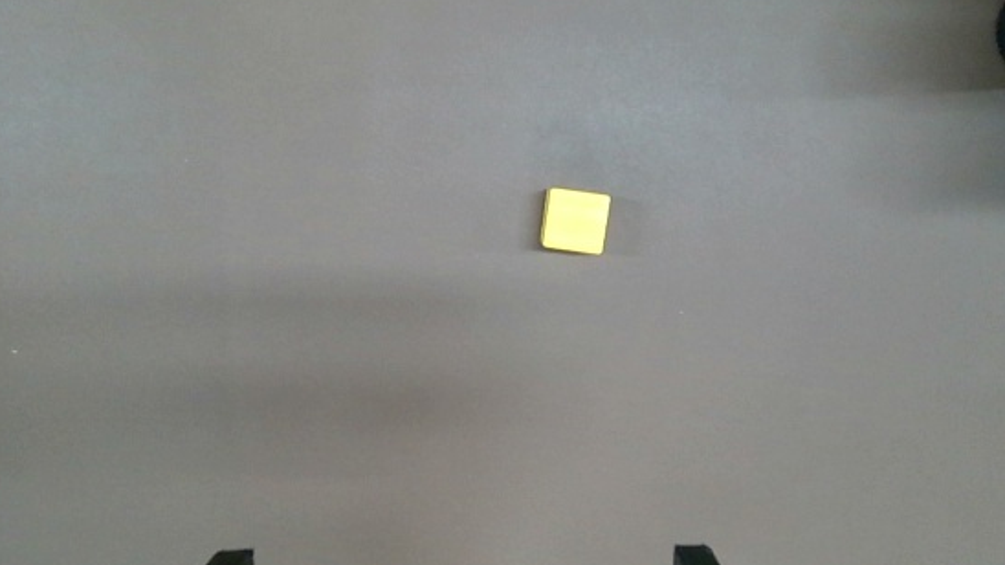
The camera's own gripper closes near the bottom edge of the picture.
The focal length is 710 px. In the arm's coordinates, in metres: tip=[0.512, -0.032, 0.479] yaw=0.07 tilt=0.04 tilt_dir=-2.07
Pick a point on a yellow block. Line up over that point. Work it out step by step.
Yellow block: pixel (574, 215)
Spot straight below the gripper: (505, 289)
Gap right in the picture ≈ 0.059 m
Gap up in the picture ≈ 0.067 m
Picture right, in the arm's axes = (cos(yaw), sin(yaw)) = (cos(0.07), sin(0.07)) = (0.998, 0.070)
Picture up, in the arm's axes = (-sin(yaw), cos(yaw)) = (-0.070, 0.998)
Move = gap right · picture right + gap up · picture up = 0.059 · (0.998, 0.070) + 0.067 · (-0.070, 0.998) = (0.054, 0.071) m
Target = tip + move = (0.512, -0.032) + (0.054, 0.071) = (0.566, 0.039) m
Length of the move = √(0.054² + 0.071²) = 0.089 m
Lined up already (within 0.02 m)? 0.089 ≥ 0.02, so no
